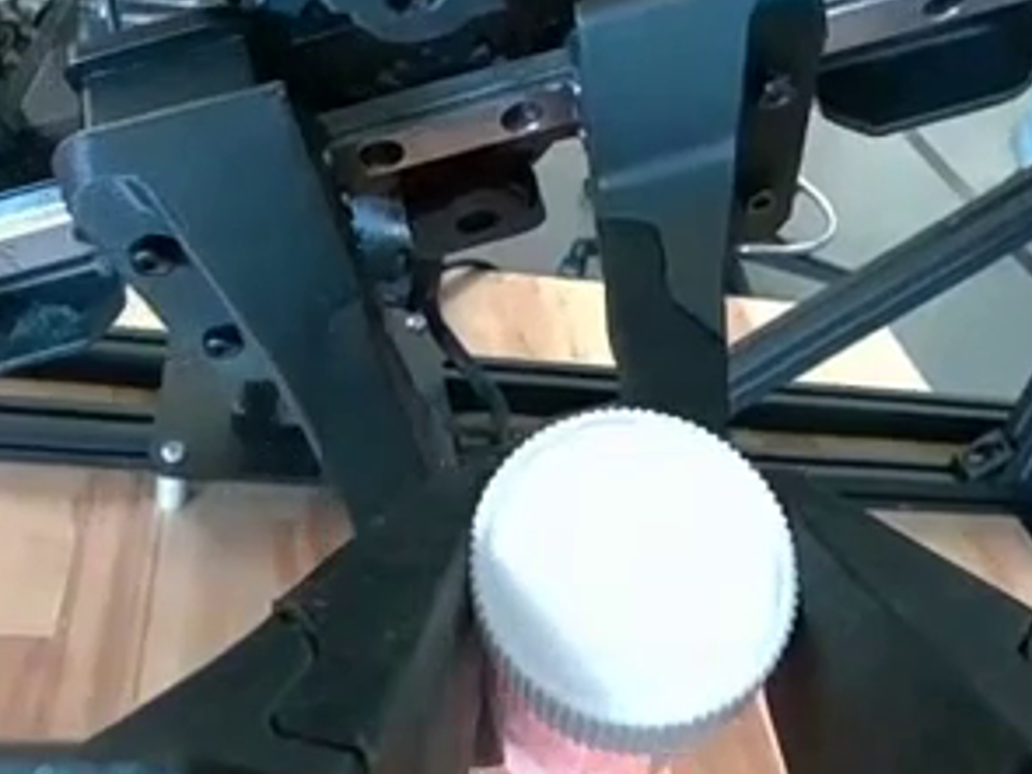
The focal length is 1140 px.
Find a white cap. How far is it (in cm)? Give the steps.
Location: (631, 534)
Edges: (510, 458), (748, 696)
Span in the image = sqrt((748 - 510)**2 + (696 - 458)**2) = 337 px
Real span ~ 2.6 cm
Depth = focal length * real span / span in the image = 1140 * 2.6 / 337 = 8.8 cm
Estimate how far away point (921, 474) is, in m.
0.568
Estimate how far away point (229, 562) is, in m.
0.451
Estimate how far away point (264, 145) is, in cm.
14.0
